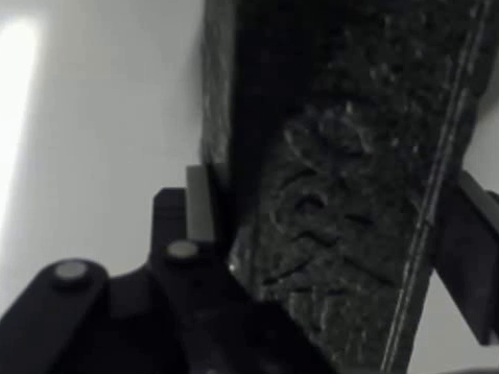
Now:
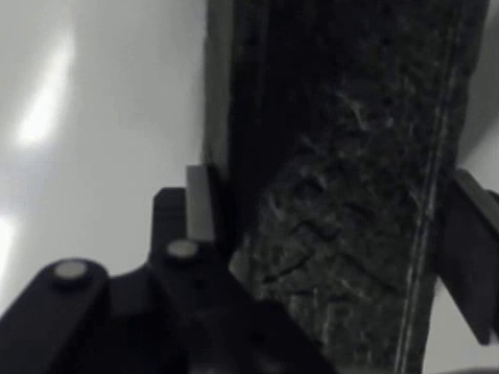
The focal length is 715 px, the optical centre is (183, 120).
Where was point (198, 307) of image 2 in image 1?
on the gripper
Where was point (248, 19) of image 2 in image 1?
moved
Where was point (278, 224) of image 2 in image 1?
moved
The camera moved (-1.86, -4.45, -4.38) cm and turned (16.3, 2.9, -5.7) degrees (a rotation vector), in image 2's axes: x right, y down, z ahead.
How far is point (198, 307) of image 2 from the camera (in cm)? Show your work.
Match in image 1: it moves with the camera, so can't triangulate
Estimated depth: about 10.7 cm
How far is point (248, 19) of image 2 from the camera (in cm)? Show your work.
Match in image 1: it moved, so can't triangulate
Estimated depth: about 13.0 cm
